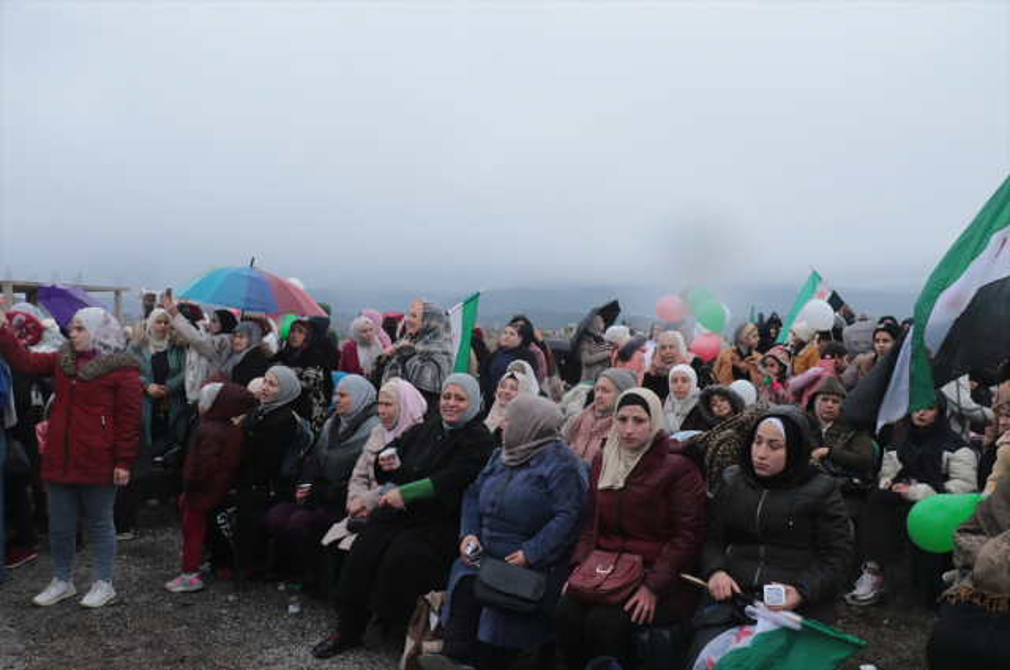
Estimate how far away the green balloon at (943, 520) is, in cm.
360.5
